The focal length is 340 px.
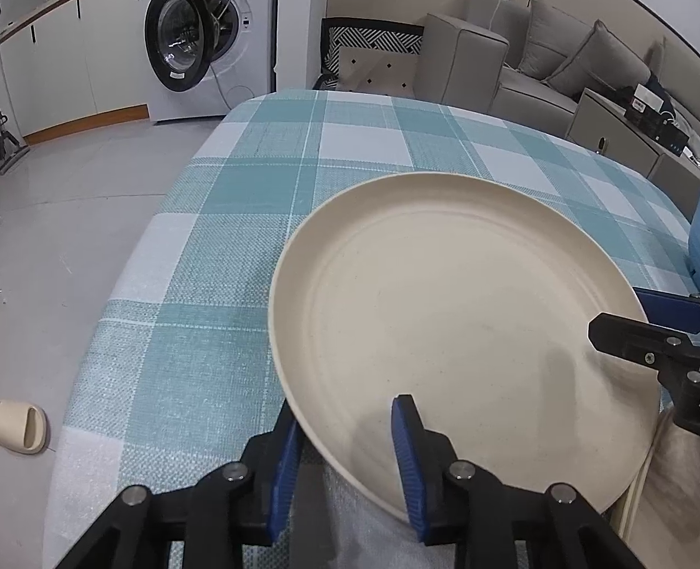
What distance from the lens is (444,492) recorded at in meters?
0.07

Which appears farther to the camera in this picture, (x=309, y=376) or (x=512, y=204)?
(x=512, y=204)

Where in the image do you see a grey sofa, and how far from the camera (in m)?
(535, 95), 0.981 m

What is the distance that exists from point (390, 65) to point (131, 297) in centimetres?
192.7

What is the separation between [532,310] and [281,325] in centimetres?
13.0

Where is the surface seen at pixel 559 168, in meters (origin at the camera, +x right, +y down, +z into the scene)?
(0.237, -0.138, 0.321)

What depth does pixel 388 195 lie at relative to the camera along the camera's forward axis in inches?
7.68

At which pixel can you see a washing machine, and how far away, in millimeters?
(207, 42), 873 millimeters

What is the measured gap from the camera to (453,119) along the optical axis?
1.170 feet

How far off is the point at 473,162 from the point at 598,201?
0.15 metres

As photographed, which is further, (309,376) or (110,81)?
(110,81)

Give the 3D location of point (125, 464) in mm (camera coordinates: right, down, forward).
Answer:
(-92, 70, 102)

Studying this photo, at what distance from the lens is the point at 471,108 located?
1068 mm

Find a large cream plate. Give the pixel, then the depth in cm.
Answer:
[456, 327], 15.7 cm

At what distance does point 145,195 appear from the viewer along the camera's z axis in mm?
972

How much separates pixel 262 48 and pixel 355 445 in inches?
57.51

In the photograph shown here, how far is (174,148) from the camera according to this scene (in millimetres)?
1176

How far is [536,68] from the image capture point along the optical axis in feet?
3.98

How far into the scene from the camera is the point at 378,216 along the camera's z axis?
19.3cm

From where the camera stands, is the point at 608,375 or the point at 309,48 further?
the point at 309,48
